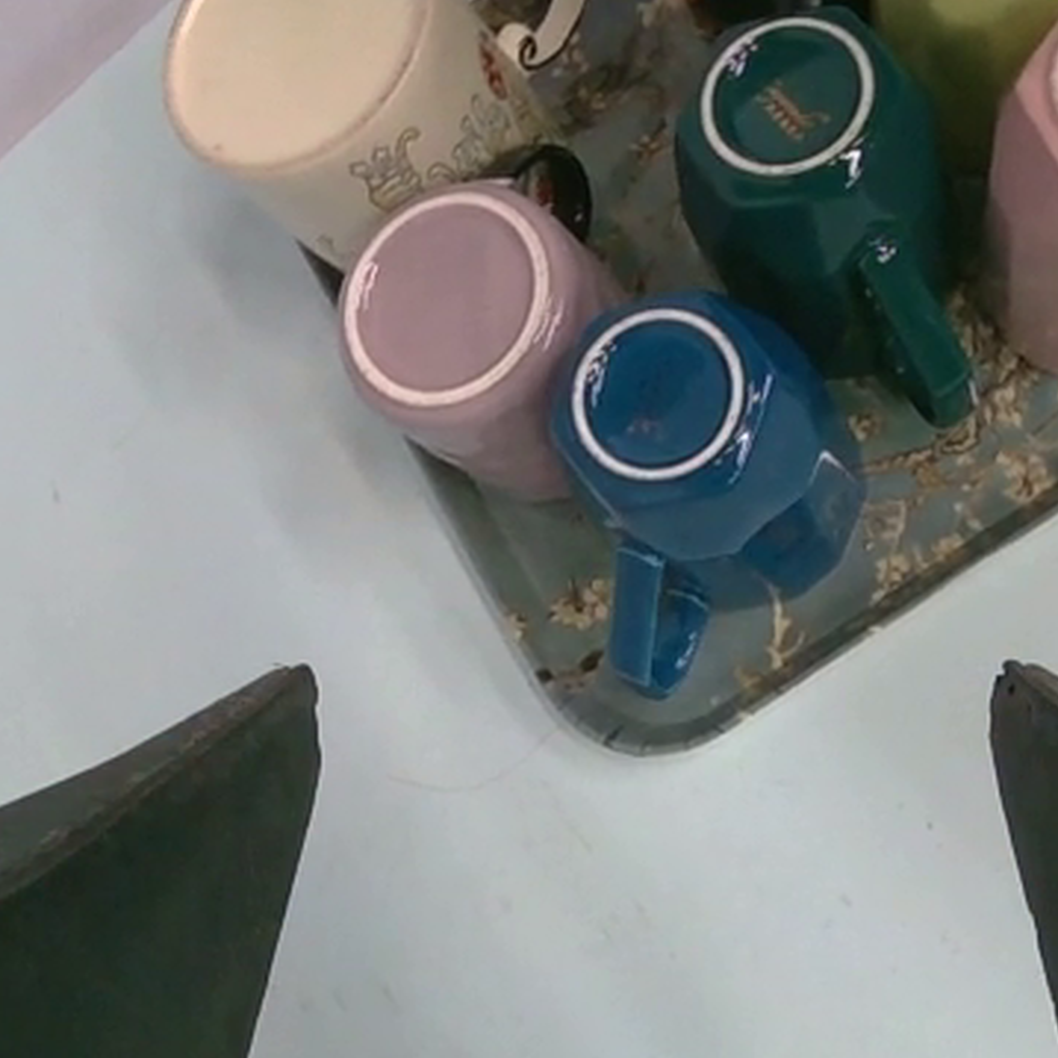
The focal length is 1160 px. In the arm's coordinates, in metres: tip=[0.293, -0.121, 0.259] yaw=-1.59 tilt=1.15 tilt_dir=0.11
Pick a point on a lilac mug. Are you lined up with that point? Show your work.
Lilac mug: pixel (467, 325)
Spot straight below the gripper: (874, 785)
Error right in the picture ≈ -0.106 m
Error up in the picture ≈ 0.137 m
Picture right, in the arm's axes = (cos(yaw), sin(yaw)) = (cos(-1.59), sin(-1.59)) = (-0.019, -1.000)
Picture up, in the arm's axes = (-sin(yaw), cos(yaw)) = (1.000, -0.019)
Move = error right × picture right + error up × picture up = -0.106 × (-0.019, -1.000) + 0.137 × (1.000, -0.019) = (0.139, 0.103) m
New position = tip + move = (0.293, -0.121) + (0.139, 0.103) = (0.432, -0.018) m
Length of the move = √(0.139² + 0.103²) = 0.173 m
Lined up (within 0.02 m)? 0.173 ≥ 0.02, so no
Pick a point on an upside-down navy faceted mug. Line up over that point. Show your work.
Upside-down navy faceted mug: pixel (702, 428)
Spot straight below the gripper: (874, 785)
Error right in the picture ≈ -0.026 m
Error up in the picture ≈ 0.085 m
Picture right, in the arm's axes = (cos(yaw), sin(yaw)) = (cos(-1.59), sin(-1.59)) = (-0.019, -1.000)
Picture up, in the arm's axes = (-sin(yaw), cos(yaw)) = (1.000, -0.019)
Move = error right × picture right + error up × picture up = -0.026 × (-0.019, -1.000) + 0.085 × (1.000, -0.019) = (0.085, 0.024) m
New position = tip + move = (0.293, -0.121) + (0.085, 0.024) = (0.378, -0.097) m
Length of the move = √(0.085² + 0.024²) = 0.088 m
Lined up to begin with (within 0.02 m)? 0.088 ≥ 0.02, so no
